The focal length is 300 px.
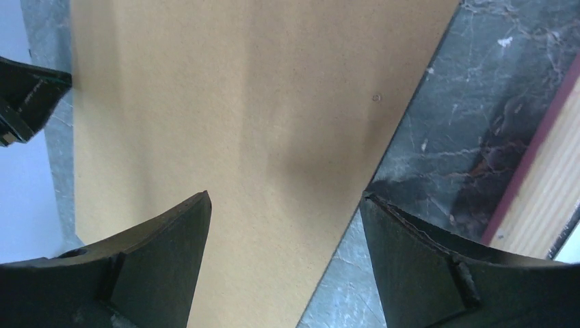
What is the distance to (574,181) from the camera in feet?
0.351

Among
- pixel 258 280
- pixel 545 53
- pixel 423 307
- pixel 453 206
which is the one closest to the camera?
pixel 423 307

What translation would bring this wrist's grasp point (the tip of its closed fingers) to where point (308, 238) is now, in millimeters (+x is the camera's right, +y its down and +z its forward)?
(14, 27, 29)

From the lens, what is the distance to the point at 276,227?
191mm

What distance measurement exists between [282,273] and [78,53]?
11.03 inches

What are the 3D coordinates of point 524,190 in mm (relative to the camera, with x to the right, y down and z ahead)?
(93, 10, 115)

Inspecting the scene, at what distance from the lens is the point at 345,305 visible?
17.5 centimetres

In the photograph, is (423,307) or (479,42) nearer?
(423,307)

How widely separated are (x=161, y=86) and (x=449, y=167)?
0.660 feet

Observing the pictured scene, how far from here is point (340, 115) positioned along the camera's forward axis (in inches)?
5.93

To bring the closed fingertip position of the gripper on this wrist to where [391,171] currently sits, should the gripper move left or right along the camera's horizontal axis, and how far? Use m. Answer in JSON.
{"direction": "right", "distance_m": 0.051}

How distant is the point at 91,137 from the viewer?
0.305 meters

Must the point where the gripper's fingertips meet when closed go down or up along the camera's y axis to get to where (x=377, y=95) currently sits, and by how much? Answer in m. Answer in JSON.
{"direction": "up", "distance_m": 0.049}

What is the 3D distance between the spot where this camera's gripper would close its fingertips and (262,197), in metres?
0.045

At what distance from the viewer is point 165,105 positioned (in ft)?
0.743

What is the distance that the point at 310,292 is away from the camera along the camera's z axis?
188 mm

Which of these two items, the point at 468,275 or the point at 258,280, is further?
the point at 258,280

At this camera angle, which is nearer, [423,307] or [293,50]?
[423,307]

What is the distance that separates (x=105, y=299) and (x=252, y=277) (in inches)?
6.33

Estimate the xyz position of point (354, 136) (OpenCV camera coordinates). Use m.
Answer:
(0.033, -0.014, 0.149)

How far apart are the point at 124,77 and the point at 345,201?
0.212 meters

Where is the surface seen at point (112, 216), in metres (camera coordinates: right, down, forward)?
(-0.191, 0.056, 0.319)

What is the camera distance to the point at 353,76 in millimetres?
142

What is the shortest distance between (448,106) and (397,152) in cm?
2.9

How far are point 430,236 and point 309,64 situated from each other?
10.3 cm

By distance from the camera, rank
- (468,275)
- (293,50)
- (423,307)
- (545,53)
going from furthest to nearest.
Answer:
(293,50) > (545,53) > (423,307) > (468,275)

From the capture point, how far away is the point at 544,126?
0.108 meters
